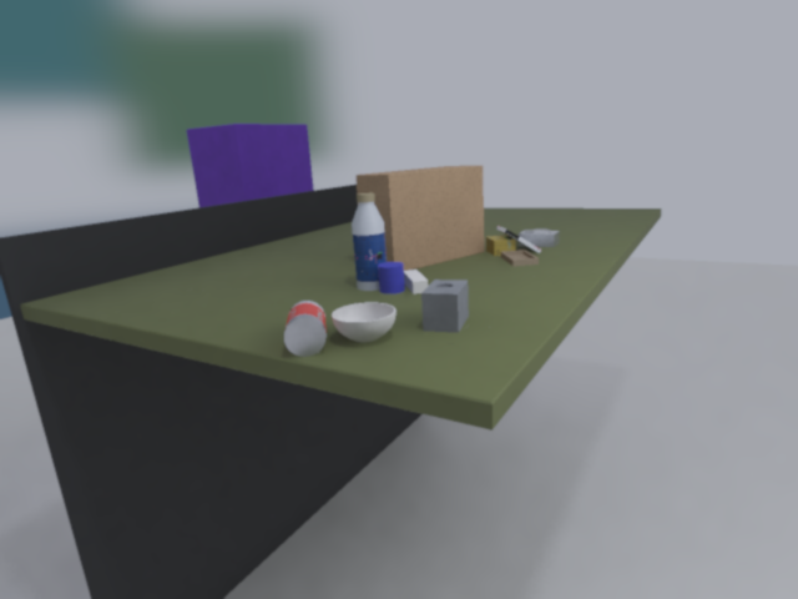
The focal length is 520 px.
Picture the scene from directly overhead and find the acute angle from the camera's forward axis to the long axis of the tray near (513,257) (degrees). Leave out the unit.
4
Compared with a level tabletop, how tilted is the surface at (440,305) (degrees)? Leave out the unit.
90
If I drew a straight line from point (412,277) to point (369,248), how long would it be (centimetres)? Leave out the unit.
8.6
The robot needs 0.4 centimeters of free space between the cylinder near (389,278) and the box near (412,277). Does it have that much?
Yes
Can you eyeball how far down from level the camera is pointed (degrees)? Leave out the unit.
16
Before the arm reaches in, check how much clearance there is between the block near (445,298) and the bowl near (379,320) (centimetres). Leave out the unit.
3.5
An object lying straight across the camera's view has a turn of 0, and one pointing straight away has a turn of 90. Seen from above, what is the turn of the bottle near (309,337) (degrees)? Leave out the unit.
82
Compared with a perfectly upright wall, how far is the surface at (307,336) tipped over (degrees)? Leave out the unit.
0
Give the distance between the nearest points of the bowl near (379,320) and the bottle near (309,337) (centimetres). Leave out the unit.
1.0
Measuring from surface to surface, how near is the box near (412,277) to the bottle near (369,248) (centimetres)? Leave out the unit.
2.9
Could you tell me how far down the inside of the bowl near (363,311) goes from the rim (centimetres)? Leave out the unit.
3.0
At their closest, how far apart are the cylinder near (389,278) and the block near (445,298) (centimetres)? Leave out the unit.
13.8
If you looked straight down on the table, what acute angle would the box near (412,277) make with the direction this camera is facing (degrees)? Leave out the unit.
10
